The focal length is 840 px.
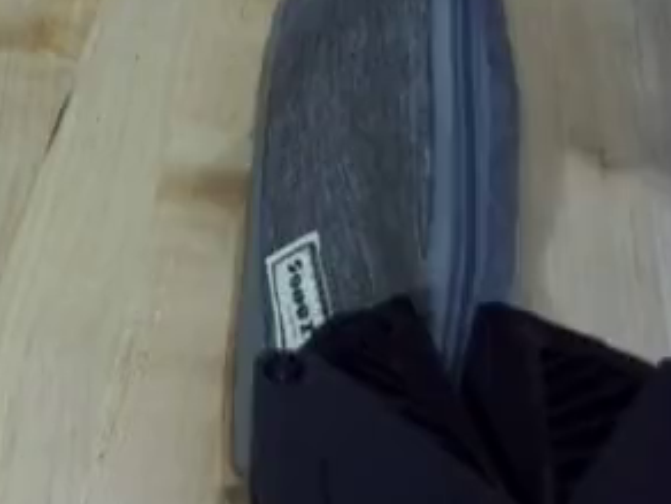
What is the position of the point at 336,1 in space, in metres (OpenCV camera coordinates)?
(0.000, -0.077, 0.258)

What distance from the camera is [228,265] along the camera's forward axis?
0.290 meters

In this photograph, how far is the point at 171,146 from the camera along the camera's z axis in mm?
314

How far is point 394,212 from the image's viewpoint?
8.43 inches

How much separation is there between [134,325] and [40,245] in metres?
0.047

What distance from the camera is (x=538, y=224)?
316mm

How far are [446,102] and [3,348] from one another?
159mm

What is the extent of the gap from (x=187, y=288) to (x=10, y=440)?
2.98 inches

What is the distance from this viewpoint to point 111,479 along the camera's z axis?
24.5 cm

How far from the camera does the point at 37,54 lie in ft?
1.086

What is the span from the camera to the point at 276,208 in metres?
0.245

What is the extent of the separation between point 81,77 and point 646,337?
0.230m

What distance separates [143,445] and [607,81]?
23.9 cm

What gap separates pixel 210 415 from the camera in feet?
0.855

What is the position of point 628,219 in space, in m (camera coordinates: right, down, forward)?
(0.107, -0.012, 0.323)

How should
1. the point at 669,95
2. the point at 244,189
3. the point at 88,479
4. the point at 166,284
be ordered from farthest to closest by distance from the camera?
1. the point at 669,95
2. the point at 244,189
3. the point at 166,284
4. the point at 88,479

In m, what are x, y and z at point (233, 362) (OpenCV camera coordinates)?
(-0.034, 0.036, 0.270)

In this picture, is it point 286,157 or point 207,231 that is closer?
point 286,157

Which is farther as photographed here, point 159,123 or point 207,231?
point 159,123

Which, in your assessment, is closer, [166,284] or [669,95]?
[166,284]

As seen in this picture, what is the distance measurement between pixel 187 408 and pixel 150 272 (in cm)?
5.2

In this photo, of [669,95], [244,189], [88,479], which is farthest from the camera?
[669,95]

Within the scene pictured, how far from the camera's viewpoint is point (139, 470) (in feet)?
0.813
